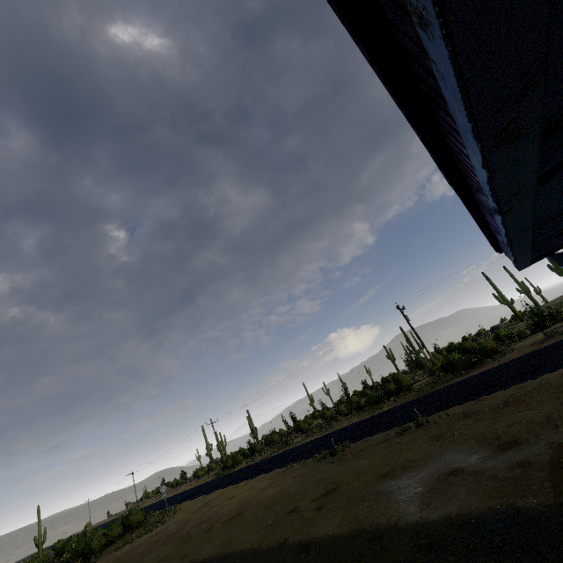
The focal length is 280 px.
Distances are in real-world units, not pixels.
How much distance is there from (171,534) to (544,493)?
74.9 ft

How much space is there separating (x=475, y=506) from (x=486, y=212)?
22.3 ft

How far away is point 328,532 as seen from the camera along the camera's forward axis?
8.44 meters

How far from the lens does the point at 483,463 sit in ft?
26.1

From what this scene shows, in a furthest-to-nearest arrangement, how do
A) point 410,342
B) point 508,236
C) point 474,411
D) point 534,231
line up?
point 410,342
point 474,411
point 534,231
point 508,236

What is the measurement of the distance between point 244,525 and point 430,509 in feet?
33.1

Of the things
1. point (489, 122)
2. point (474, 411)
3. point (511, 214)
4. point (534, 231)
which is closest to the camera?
point (489, 122)

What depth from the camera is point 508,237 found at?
3.16m

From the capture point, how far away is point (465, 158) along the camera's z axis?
6.46 feet

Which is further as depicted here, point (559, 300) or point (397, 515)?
point (559, 300)

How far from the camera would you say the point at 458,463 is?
867 centimetres

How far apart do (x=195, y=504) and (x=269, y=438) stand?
92.9 feet

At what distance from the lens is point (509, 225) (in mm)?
2666

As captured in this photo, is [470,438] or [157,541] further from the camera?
[157,541]

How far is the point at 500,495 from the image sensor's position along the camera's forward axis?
6.22 metres

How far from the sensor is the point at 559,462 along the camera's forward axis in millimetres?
6371

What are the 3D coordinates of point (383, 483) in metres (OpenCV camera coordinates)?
(3.63, 7.16, 9.98)

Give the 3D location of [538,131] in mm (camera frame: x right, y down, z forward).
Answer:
(1234, -719, 1350)

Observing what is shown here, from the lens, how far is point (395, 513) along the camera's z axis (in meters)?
7.62

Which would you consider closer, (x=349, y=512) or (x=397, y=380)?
(x=349, y=512)

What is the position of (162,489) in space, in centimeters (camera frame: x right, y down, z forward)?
(-1327, 2315, 3133)

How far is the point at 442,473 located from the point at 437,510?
2023 millimetres

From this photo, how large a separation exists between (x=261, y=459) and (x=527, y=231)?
42.0 metres
